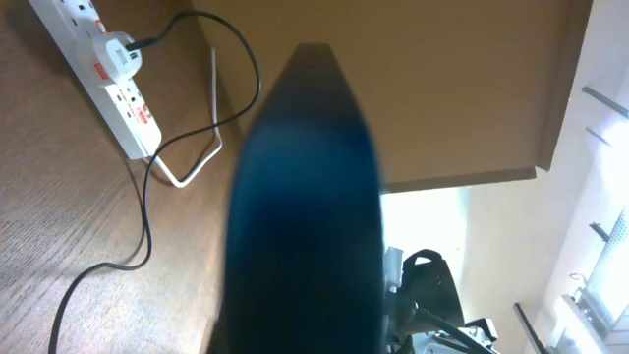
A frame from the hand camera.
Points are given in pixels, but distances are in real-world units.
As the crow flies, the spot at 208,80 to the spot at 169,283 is 45 cm.
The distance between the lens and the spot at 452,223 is 317 cm.
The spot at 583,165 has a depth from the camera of 271 cm.
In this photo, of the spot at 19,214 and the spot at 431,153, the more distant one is the spot at 431,153.
